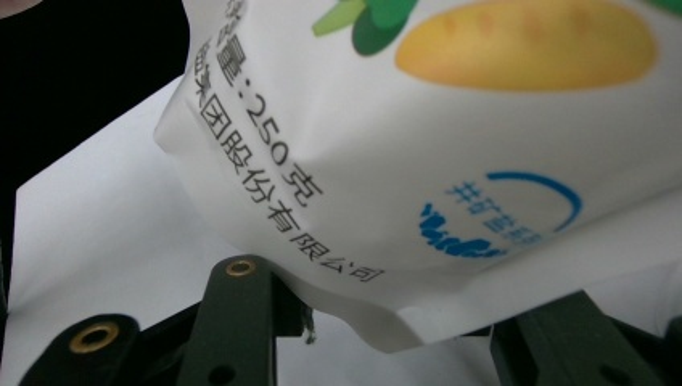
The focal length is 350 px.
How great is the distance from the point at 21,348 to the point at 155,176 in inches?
4.64

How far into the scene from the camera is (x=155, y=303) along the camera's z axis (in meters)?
0.165

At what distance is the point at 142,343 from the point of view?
0.062 m

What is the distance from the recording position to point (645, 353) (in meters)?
0.060

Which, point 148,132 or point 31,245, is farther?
point 148,132

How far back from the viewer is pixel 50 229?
0.252 metres

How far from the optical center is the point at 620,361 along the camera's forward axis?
0.051m

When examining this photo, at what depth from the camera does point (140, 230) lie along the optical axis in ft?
0.681

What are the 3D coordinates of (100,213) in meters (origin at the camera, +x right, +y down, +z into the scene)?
(-0.167, 0.014, 0.241)

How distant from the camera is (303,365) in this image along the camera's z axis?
119 mm

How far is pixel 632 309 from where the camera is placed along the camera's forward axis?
98 mm

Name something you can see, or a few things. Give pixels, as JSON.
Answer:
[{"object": "pouch", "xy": [449, 145]}]

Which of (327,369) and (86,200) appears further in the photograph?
(86,200)

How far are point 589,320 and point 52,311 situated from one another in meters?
0.243

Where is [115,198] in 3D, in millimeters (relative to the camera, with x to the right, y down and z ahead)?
(-160, 4, 247)

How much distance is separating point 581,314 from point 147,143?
12.12 inches

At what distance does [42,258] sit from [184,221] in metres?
0.117

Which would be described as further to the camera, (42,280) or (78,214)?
(78,214)
